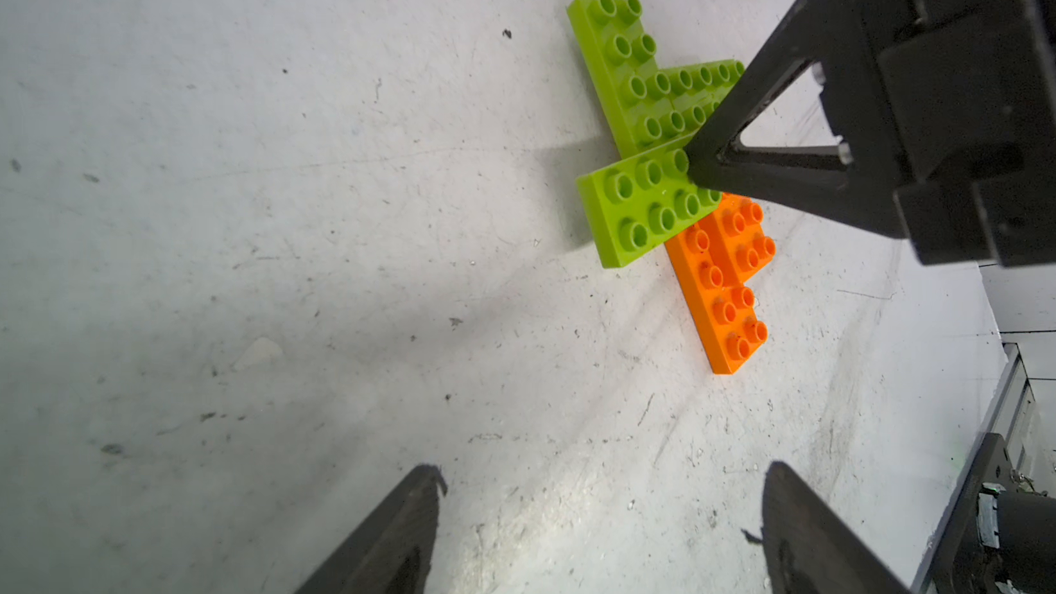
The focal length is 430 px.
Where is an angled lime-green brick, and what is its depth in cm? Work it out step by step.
Position in the image: (641, 197)
Endpoints: (631, 156), (665, 240)
Span in the image = √((665 - 631)² + (240 - 156)²) = 91 px
Real span ≈ 3.0 cm
Depth = focal length × real span / span in the image = 430 × 3.0 / 91 = 14.2 cm
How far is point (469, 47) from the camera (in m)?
0.152
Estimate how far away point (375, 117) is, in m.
0.128
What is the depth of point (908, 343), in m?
0.334
